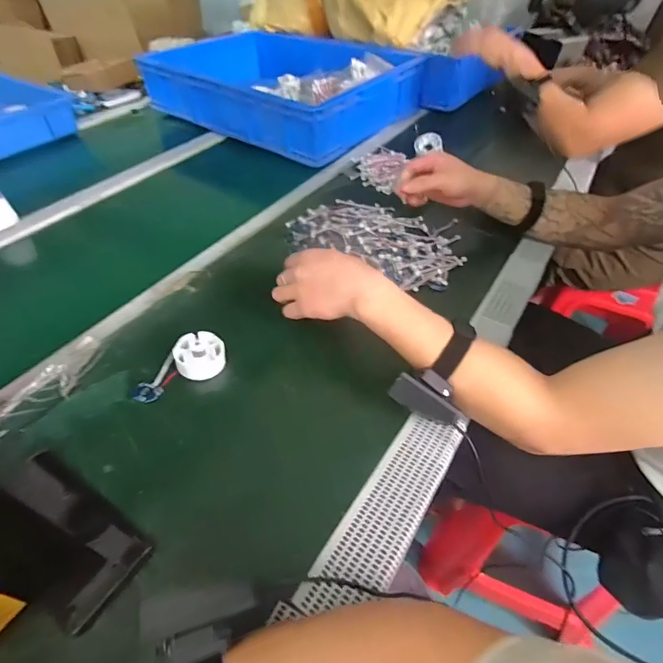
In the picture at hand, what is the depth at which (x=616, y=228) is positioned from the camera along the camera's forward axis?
615 mm

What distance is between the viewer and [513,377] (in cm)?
39.3

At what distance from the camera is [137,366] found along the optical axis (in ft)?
1.57

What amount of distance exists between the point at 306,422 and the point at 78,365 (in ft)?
0.93

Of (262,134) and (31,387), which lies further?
(262,134)

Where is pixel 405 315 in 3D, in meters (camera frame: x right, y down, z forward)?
(0.077, -0.017, 0.422)

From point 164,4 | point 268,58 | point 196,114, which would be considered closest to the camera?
point 196,114

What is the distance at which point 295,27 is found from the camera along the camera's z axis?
1160mm

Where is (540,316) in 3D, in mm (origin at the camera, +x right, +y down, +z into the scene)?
(341, -24, 666)

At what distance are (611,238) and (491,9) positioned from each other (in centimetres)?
112.9

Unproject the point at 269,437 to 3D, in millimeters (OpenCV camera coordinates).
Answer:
(-82, 139, 538)

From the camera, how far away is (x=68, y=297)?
0.87 metres

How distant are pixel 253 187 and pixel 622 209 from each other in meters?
0.83

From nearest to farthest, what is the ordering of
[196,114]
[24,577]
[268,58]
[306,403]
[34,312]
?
1. [24,577]
2. [306,403]
3. [34,312]
4. [196,114]
5. [268,58]

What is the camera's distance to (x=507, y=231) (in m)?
0.68

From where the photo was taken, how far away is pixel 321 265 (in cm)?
44.8

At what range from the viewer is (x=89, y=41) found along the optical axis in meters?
2.14

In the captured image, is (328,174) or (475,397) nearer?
(475,397)

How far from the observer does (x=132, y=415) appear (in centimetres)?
43.2

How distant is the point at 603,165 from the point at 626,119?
16.0 cm

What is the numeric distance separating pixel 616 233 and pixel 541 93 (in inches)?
12.69

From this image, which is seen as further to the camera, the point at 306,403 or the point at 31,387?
the point at 306,403

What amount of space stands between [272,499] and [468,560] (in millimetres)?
556
